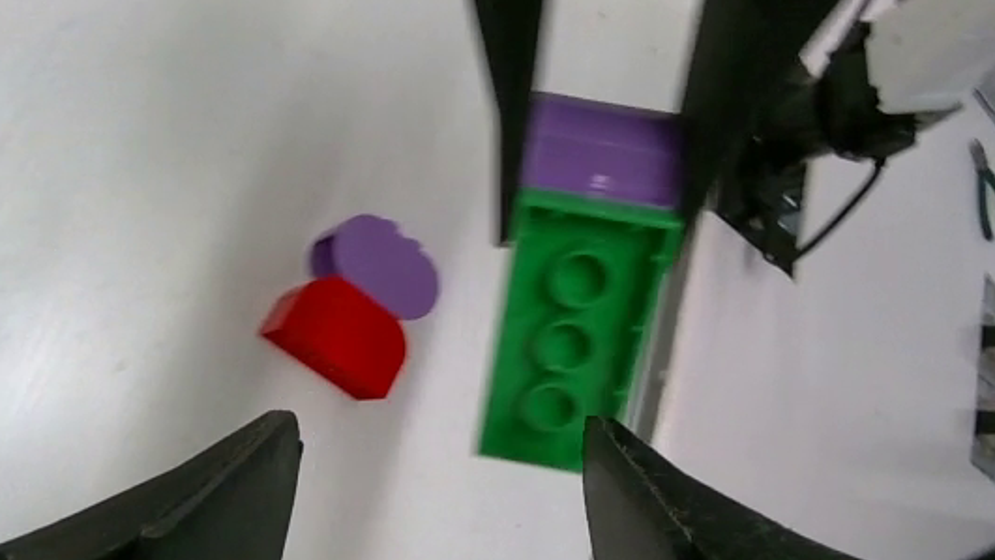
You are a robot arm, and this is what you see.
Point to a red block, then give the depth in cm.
x=334, y=338, 34.8 centimetres
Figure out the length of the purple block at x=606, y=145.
3.2 centimetres.
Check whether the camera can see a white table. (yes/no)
Yes.
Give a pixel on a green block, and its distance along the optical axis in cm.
x=572, y=334, 16.3 centimetres
